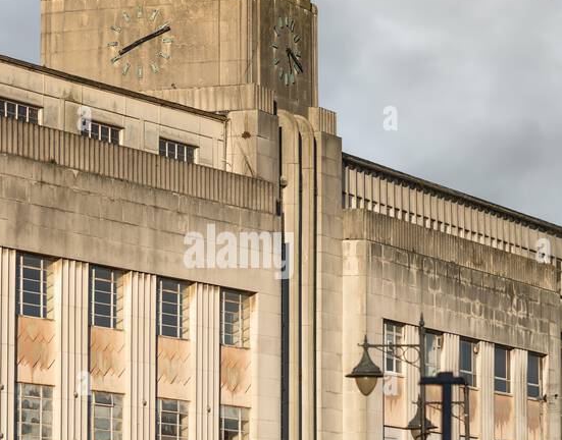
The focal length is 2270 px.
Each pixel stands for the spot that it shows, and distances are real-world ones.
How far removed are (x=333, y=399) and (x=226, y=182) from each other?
335 inches

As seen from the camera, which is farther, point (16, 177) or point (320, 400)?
point (320, 400)

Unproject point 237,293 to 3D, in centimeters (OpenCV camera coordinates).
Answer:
(-130, 218, 6708)

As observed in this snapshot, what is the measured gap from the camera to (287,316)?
6883cm

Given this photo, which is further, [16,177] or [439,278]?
[439,278]

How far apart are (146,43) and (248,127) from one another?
4.91 meters

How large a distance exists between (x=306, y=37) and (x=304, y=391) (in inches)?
478

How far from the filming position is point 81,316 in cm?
6026

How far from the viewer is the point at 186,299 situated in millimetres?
64858

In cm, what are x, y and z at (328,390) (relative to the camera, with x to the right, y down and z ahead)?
(149, 531, 7052)

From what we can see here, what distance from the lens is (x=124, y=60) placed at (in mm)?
72267

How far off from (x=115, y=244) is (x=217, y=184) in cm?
570

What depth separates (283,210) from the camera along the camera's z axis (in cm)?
6932

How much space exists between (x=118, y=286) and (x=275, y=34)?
13.3 metres

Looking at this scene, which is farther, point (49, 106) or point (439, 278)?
point (439, 278)

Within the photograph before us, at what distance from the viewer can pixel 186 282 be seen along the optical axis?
64.7 metres

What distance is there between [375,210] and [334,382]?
7.08m

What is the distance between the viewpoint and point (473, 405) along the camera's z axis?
250ft

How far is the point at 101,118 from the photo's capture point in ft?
215

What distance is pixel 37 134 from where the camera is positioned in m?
59.6

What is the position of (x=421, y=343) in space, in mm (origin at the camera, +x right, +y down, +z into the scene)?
(2543, 2239, 41033)
